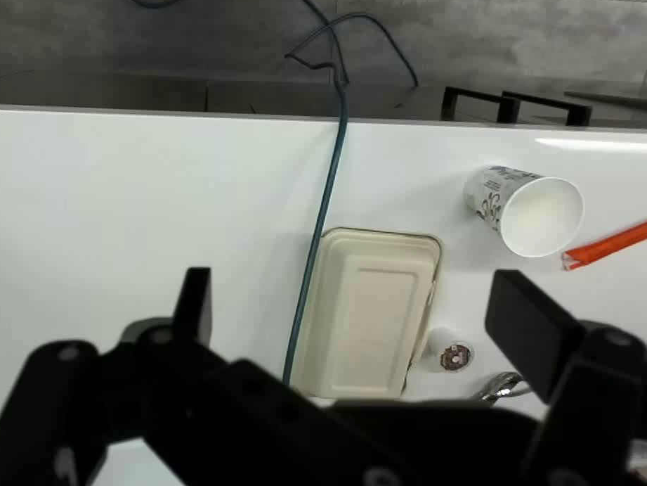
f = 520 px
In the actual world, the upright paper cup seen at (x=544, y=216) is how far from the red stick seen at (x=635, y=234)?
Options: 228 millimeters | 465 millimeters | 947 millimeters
228 millimeters
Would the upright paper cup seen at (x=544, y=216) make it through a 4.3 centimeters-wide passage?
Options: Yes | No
No
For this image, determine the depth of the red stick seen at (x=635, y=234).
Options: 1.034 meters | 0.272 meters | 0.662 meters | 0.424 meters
0.662 meters
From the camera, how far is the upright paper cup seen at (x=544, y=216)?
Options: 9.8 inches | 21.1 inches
21.1 inches
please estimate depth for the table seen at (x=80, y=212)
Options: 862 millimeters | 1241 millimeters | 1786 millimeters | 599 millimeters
599 millimeters
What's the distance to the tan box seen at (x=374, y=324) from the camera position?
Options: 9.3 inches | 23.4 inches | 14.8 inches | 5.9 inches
23.4 inches
